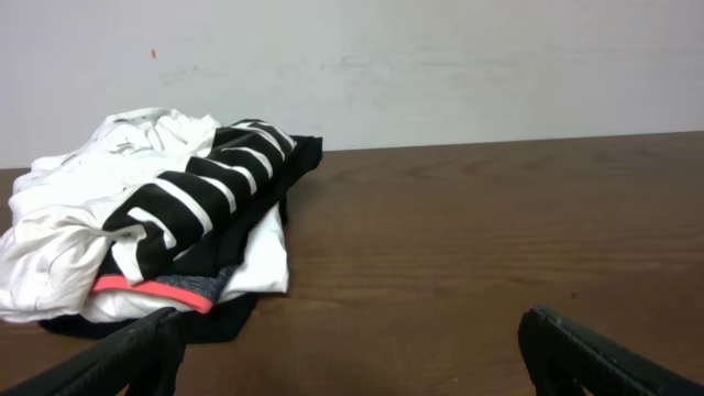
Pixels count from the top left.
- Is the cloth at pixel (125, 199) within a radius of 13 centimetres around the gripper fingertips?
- no
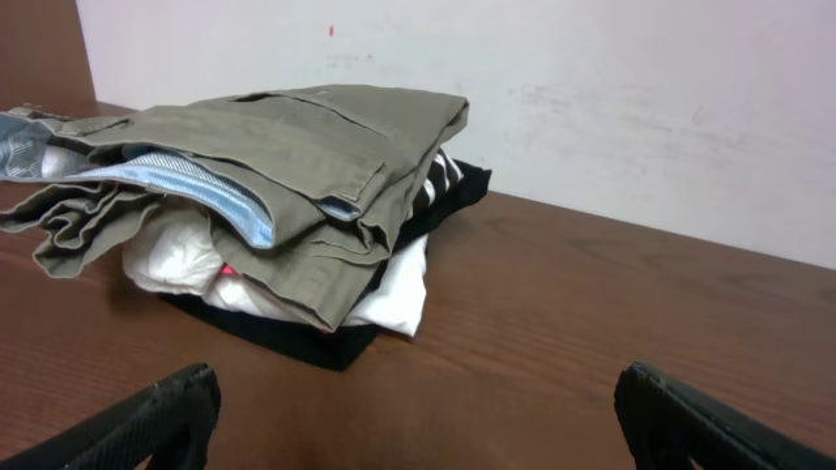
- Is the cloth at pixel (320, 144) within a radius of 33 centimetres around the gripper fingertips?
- yes
